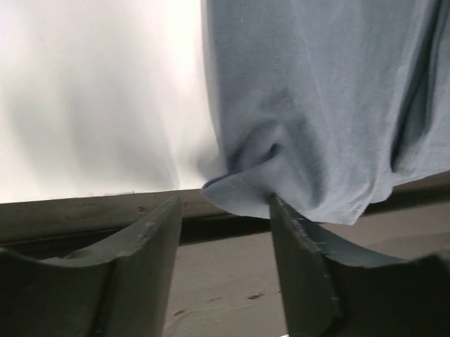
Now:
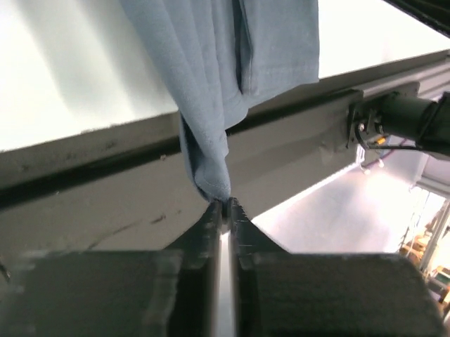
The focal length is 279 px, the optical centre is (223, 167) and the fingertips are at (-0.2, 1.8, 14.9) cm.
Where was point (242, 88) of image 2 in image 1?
[395, 165]
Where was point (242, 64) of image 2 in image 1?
[406, 139]
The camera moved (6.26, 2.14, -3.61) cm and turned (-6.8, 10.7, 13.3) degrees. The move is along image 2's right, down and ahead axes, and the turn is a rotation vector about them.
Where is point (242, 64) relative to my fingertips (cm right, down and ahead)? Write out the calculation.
Same point in image 1: (406, 139)
Lens distortion: small
With the camera's turn undone = (406, 139) rotated by (6.8, -10.7, -13.3) degrees = (329, 76)
Shift in x = 329 - 242 = 87 px
Pixels from centre = 329 - 223 = 106 px
Depth = (focal length * move right - pixels from centre * move ahead) / shift = (279 * 6.26 - 106 * (-3.61)) / 87 = (1746.54 - (-382.66)) / 87 = 2129.2 / 87 = 24.5 cm
Right of the camera = (x - centre x) * depth / focal length = (242 - 223) * 24.5 / 279 = 1.7 cm
Down from the camera = (y - centre y) * depth / focal length = (64 - 167) * 24.5 / 279 = -9.0 cm
Offset = (right, down, depth) - fingertips = (1.7, -9.0, 24.5) - (-0.2, 1.8, 14.9) = (1.9, -10.8, 9.6) cm
Would closing now pinch that exact spot? no
